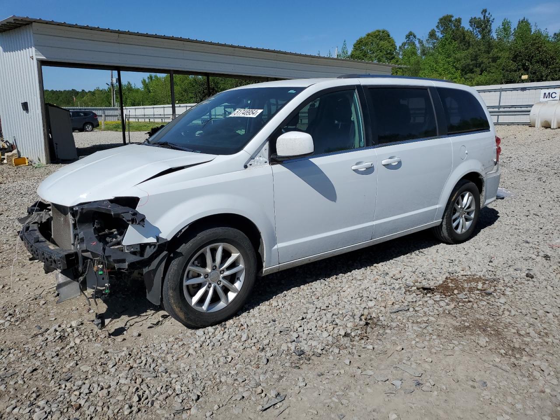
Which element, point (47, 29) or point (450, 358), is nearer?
point (450, 358)

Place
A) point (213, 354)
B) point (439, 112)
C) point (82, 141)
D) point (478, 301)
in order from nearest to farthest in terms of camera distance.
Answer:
1. point (213, 354)
2. point (478, 301)
3. point (439, 112)
4. point (82, 141)

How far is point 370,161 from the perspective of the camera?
4543mm

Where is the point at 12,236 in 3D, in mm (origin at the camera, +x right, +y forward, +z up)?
(-3672, 6270, -369)

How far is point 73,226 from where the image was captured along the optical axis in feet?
11.4

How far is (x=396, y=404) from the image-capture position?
2859 mm

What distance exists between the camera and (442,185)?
5.37 metres

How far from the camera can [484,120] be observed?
5.99m

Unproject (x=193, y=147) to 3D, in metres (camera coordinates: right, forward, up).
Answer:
(-0.78, 4.15, 0.57)

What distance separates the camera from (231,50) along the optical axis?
18.8 meters

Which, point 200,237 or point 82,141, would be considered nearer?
point 200,237

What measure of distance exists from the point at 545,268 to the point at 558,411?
265 centimetres

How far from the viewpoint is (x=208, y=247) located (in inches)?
144

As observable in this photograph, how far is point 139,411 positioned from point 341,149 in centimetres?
282

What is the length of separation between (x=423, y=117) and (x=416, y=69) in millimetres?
74128

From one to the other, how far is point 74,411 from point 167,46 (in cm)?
1586

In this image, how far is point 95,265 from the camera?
3.33 meters

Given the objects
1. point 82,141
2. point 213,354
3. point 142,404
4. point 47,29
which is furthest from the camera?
point 82,141

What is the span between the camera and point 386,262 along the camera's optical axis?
532 cm

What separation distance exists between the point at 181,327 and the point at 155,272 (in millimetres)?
643

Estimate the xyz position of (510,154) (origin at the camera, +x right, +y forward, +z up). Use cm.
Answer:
(749, 1488, 180)

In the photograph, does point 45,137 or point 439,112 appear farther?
point 45,137

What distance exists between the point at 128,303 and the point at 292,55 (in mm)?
18726
